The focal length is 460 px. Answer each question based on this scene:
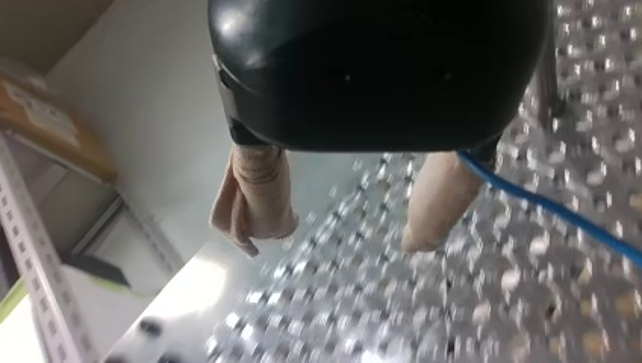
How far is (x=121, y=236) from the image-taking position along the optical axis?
4.544ft

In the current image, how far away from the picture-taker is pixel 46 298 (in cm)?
68.7

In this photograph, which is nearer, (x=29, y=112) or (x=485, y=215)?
(x=485, y=215)

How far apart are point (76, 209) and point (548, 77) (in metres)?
1.446

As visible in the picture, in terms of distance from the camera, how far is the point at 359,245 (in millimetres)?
246

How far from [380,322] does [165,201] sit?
1.241 m

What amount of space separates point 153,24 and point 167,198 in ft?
2.734

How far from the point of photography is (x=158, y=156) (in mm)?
1452

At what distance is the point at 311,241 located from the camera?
0.854 ft

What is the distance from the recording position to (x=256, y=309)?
256 mm

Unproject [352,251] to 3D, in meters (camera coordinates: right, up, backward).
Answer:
(0.014, -0.030, -0.246)

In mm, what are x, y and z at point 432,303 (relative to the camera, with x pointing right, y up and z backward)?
(50, -50, -216)

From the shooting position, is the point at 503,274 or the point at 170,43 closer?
the point at 503,274

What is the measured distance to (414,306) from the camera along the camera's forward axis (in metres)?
0.219

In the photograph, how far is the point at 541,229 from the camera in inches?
8.23

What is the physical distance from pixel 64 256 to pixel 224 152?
0.511 meters
